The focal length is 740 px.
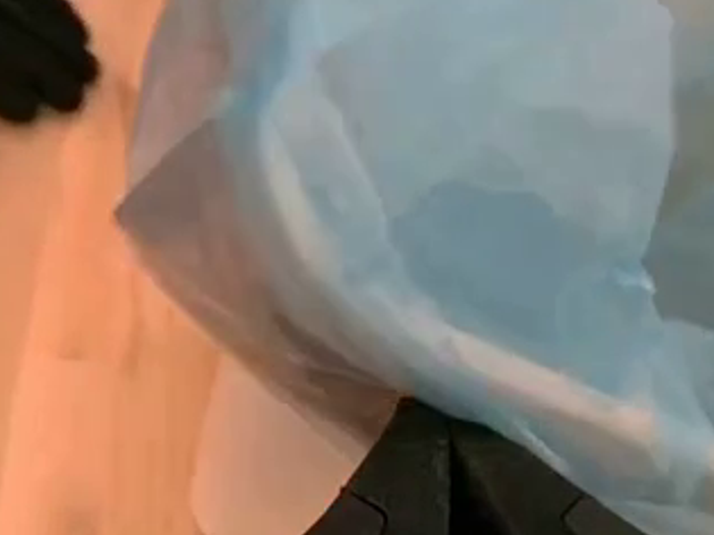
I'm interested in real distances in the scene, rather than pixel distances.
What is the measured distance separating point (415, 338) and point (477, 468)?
2.1 centimetres

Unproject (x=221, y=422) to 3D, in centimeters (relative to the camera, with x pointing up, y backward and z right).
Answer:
(-7.7, -36.4, -6.7)

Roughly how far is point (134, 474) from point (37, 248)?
0.422 feet

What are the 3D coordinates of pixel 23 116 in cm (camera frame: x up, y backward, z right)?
(8.2, -41.2, -18.2)

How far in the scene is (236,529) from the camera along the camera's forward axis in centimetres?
33.9

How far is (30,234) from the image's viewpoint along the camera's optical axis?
0.39 m

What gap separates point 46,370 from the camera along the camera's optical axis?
1.163 ft

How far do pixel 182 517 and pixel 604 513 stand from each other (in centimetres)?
30.6

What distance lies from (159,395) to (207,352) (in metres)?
0.03

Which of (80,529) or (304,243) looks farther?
(80,529)

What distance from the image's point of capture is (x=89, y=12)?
46.7cm

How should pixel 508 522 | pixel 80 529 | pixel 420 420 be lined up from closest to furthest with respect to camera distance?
pixel 508 522, pixel 420 420, pixel 80 529

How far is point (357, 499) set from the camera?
0.236 feet

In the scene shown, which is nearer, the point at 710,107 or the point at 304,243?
the point at 304,243

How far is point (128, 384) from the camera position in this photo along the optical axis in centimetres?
36.3

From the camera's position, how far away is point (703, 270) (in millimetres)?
245

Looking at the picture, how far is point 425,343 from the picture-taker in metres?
0.10

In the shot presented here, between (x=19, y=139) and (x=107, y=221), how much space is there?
6.7 cm

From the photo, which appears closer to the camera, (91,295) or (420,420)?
(420,420)

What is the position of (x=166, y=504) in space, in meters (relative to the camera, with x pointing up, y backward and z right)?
(-0.111, -0.341, -0.089)

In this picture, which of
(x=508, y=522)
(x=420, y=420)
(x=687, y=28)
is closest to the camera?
(x=508, y=522)

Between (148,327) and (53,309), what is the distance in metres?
0.05

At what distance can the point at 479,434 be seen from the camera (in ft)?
0.30
